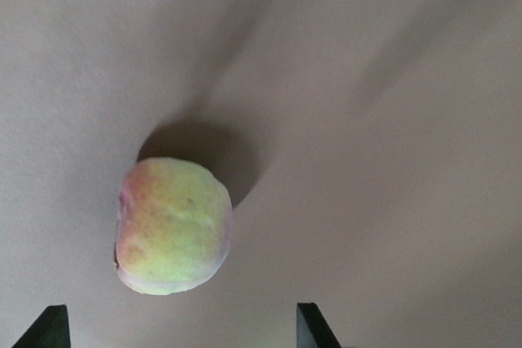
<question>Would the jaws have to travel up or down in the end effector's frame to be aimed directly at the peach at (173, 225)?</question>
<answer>Up.</answer>
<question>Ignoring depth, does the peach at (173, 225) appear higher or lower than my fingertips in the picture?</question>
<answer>Higher.</answer>
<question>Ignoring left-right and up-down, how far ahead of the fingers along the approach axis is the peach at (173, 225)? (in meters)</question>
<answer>0.033 meters.</answer>
